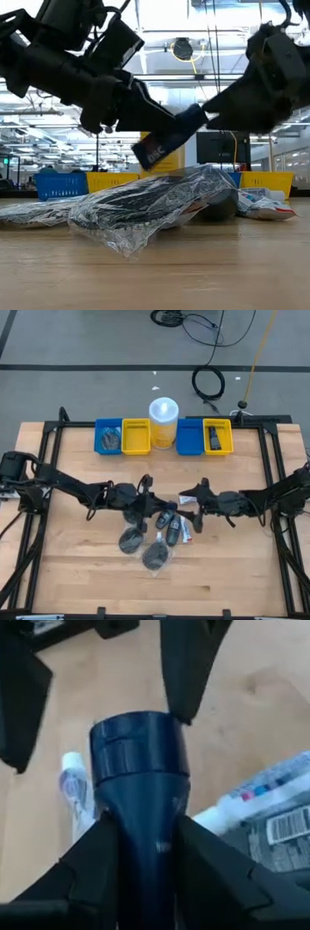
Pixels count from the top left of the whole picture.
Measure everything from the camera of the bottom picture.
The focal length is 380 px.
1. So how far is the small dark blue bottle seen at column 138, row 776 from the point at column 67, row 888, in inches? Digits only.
1.7
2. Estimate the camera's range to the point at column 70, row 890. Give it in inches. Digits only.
2.5
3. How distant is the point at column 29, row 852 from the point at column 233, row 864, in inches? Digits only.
8.2
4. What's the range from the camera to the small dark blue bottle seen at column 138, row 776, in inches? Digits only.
4.0
